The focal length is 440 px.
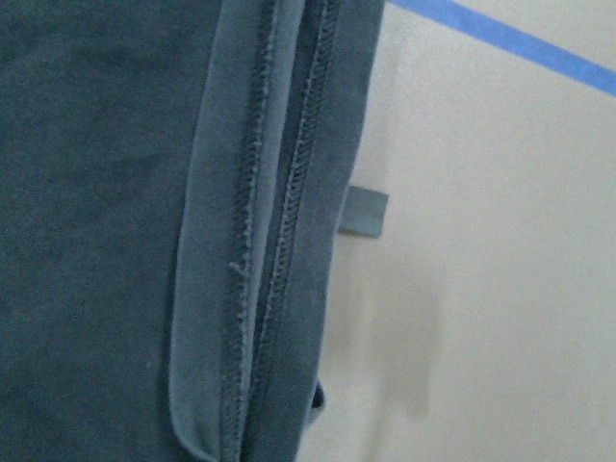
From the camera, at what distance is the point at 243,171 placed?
5.53 inches

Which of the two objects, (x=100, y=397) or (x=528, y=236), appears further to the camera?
(x=528, y=236)

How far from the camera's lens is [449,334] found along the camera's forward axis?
6.77 inches

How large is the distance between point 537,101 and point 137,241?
16.1cm

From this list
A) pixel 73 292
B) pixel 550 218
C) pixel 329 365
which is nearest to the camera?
pixel 73 292

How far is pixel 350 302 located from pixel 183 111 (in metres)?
0.087

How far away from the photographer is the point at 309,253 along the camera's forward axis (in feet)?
0.484

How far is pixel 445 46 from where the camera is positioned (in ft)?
0.555

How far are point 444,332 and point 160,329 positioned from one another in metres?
0.104

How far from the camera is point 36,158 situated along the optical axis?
0.131 m

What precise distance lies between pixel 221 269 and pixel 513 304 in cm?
11.8

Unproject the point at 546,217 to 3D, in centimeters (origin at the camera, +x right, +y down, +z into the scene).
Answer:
(9.7, -0.5, 18.2)

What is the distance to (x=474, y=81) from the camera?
0.172 metres

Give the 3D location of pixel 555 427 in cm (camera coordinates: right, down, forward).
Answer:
(10.3, 8.3, 18.5)

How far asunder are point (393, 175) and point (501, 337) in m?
0.079

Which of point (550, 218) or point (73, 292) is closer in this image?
point (73, 292)

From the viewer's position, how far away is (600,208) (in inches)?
7.41

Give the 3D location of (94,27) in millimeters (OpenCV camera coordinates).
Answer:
(-65, -61, 134)

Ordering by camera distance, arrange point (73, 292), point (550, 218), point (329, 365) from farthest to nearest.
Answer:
point (550, 218)
point (329, 365)
point (73, 292)

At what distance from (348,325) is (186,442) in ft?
0.216

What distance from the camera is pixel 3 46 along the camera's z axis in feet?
0.421

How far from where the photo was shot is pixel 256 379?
0.143 m
